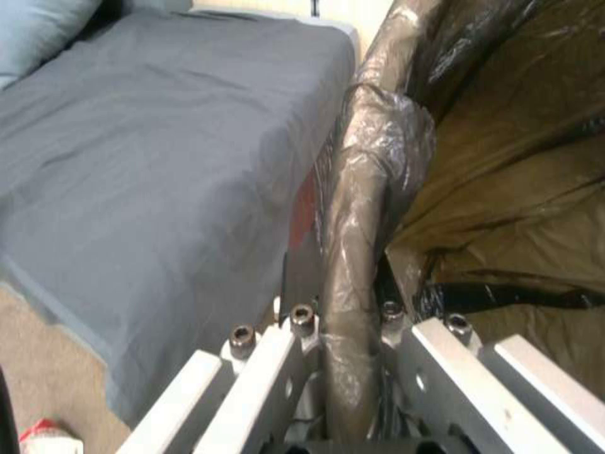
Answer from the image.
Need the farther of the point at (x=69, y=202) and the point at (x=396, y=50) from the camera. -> That's the point at (x=69, y=202).
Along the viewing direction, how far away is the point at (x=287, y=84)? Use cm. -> It's about 59.2 cm away.
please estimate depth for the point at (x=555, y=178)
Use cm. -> Looks like 19.3 cm.
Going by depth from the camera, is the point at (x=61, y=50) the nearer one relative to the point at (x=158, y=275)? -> Nope.
